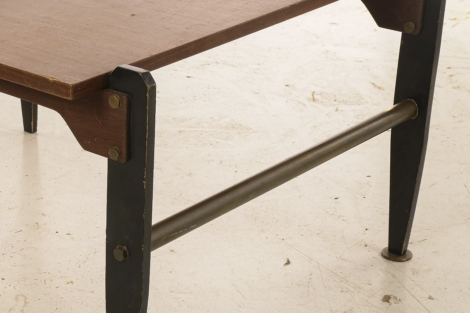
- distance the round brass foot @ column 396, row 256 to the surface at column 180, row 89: 2.8 feet
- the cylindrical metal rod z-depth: 4.7 feet
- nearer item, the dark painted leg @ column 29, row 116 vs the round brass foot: the round brass foot
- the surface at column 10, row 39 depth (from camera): 3.9 feet
